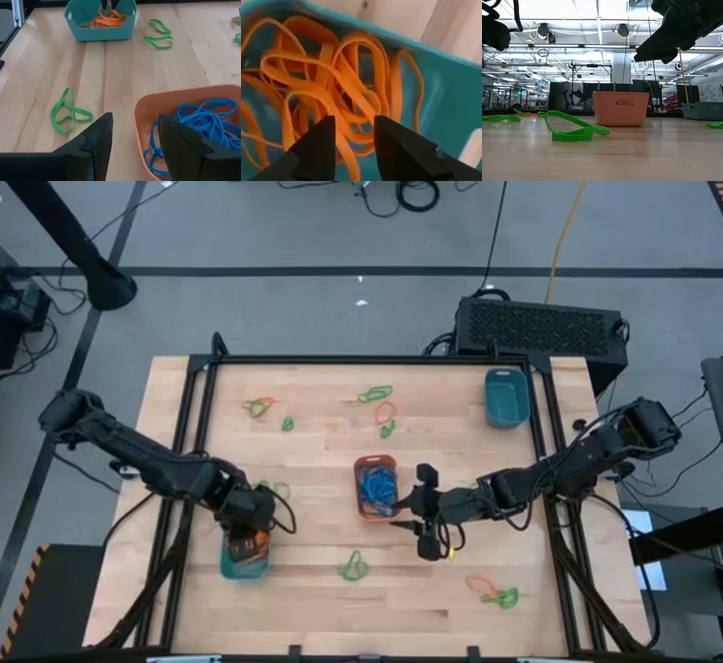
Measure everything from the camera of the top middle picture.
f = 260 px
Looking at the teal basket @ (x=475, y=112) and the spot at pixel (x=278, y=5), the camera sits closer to the spot at pixel (x=278, y=5).
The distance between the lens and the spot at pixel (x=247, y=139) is fifteen centimetres.
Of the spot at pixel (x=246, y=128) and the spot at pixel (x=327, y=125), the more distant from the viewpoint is the spot at pixel (x=246, y=128).
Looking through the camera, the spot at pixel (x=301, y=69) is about fourteen centimetres away.
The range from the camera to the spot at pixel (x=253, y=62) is fourteen centimetres.
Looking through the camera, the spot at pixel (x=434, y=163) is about seven centimetres away.
